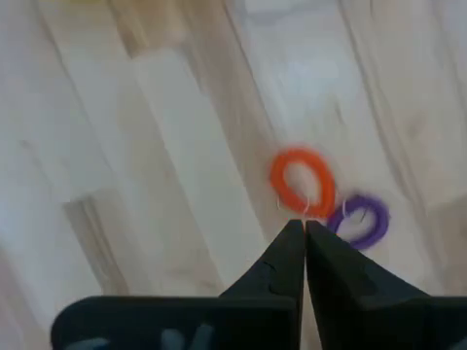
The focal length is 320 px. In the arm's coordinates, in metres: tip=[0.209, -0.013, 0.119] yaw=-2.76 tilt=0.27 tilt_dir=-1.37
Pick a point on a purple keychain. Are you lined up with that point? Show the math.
Purple keychain: pixel (360, 219)
Going straight down, the gripper lands at: (279, 186)
Gap right in the picture ≈ 0.064 m
Gap up in the picture ≈ -0.027 m
Picture right, in the arm's axes = (cos(yaw), sin(yaw)) = (cos(-2.76), sin(-2.76)) = (-0.928, -0.372)
Picture up, in the arm's axes = (-sin(yaw), cos(yaw)) = (0.372, -0.928)
Move = gap right × picture right + gap up × picture up = 0.064 × (-0.928, -0.372) + (-0.027) × (0.372, -0.928) = (-0.069, 0.001) m
Goal = tip + move = (0.209, -0.013) + (-0.069, 0.001) = (0.140, -0.012) m
Length of the move = √((-0.069)² + 0.001²) = 0.069 m
Lined up (within 0.02 m)? 0.069 ≥ 0.02, so no
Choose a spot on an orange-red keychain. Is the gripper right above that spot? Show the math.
Orange-red keychain: pixel (303, 182)
Going straight down, the gripper lands at: (279, 186)
Gap right in the picture ≈ 0.018 m
Gap up in the picture ≈ 0.002 m
Picture right, in the arm's axes = (cos(yaw), sin(yaw)) = (cos(-2.76), sin(-2.76)) = (-0.928, -0.372)
Picture up, in the arm's axes = (-sin(yaw), cos(yaw)) = (0.372, -0.928)
Move = gap right × picture right + gap up × picture up = 0.018 × (-0.928, -0.372) + 0.002 × (0.372, -0.928) = (-0.016, -0.009) m
Goal = tip + move = (0.209, -0.013) + (-0.016, -0.009) = (0.193, -0.022) m
Length of the move = √((-0.016)² + (-0.009)²) = 0.018 m
Lined up (within 0.02 m)? 0.018 < 0.02, so yes
